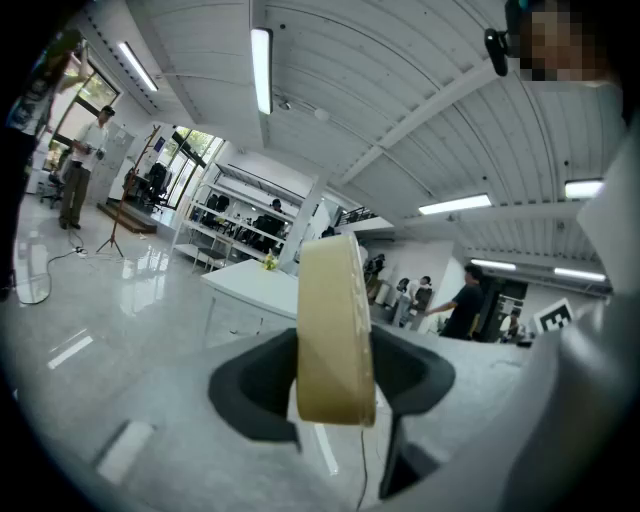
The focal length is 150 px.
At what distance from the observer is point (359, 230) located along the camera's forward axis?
5.56m

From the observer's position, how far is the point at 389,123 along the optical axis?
1388 mm

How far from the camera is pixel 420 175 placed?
79.32 inches

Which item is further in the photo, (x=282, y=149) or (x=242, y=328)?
(x=282, y=149)

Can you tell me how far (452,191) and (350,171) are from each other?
1.85 m

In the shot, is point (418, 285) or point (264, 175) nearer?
point (418, 285)

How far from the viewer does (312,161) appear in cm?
288.3

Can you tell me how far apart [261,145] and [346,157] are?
1.75 metres

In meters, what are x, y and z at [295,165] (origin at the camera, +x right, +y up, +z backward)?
(-0.610, 1.866, -2.840)

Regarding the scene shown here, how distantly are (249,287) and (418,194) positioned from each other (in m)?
3.12

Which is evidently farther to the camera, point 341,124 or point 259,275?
point 341,124

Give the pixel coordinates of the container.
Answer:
(335, 329)

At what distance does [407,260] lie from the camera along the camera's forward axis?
4.48 metres

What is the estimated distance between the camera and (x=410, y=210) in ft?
10.48

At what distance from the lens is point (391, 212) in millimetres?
3543

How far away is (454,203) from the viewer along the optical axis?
1728mm

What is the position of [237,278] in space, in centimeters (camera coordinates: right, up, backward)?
(-44.5, -12.0, -70.1)

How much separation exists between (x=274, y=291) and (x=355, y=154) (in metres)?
2.50
